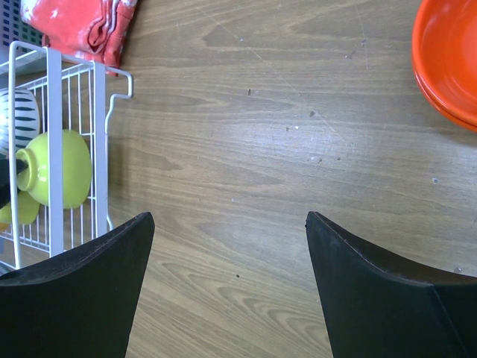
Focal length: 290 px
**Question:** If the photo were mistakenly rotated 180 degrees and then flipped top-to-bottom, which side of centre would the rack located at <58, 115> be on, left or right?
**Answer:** right

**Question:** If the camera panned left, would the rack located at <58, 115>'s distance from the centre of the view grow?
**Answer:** no

